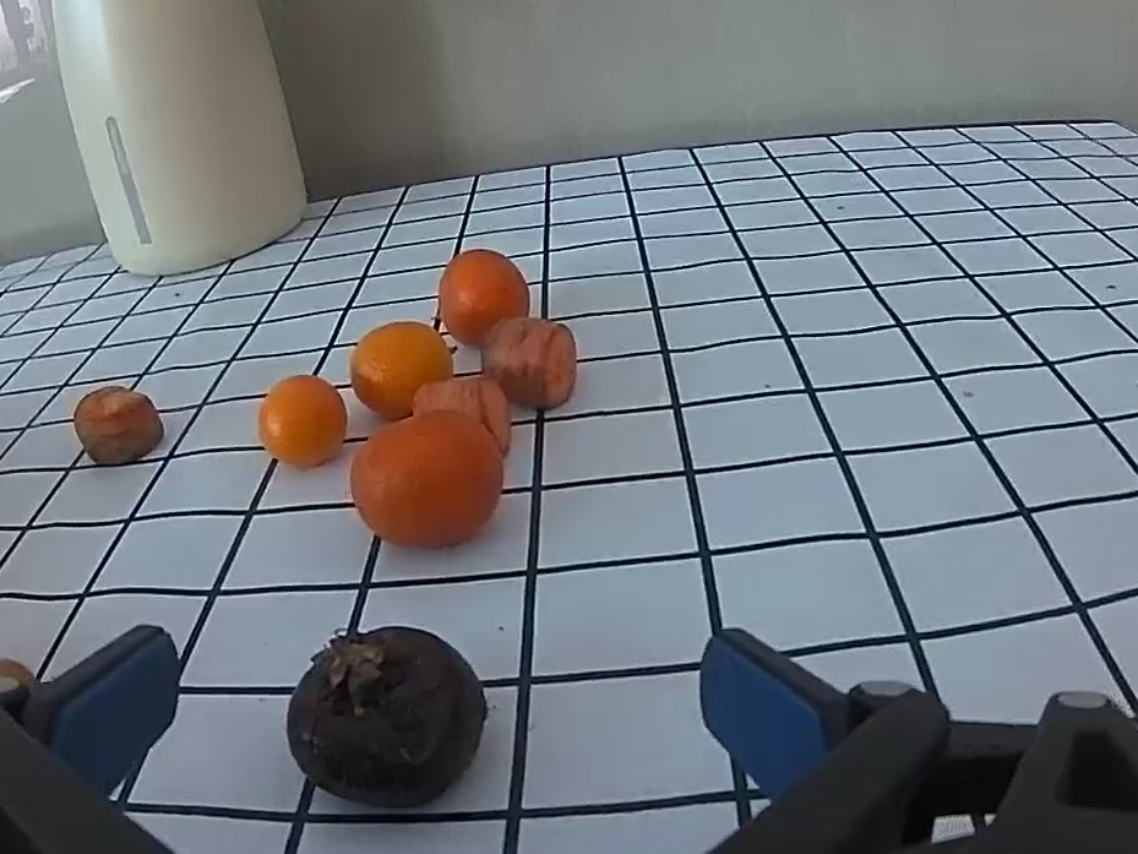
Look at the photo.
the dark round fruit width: 4cm
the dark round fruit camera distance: 18cm
